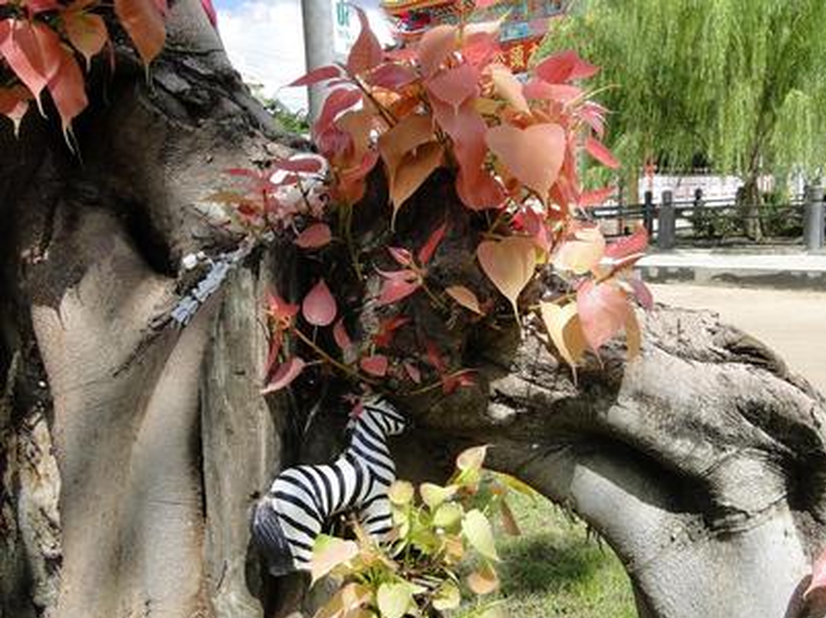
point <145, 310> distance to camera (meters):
1.86
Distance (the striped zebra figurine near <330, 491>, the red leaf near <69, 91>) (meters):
0.53
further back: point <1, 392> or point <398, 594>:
point <1, 392>
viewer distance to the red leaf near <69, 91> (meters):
1.61
